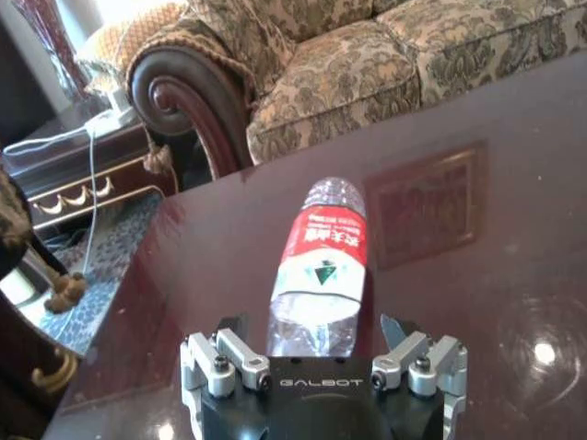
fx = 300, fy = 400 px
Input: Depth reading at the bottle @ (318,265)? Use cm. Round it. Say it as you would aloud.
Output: twenty-six centimetres
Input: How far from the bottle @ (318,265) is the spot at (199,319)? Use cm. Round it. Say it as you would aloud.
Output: sixteen centimetres
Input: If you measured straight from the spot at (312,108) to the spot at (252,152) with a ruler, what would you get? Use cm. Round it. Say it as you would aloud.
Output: twenty-one centimetres
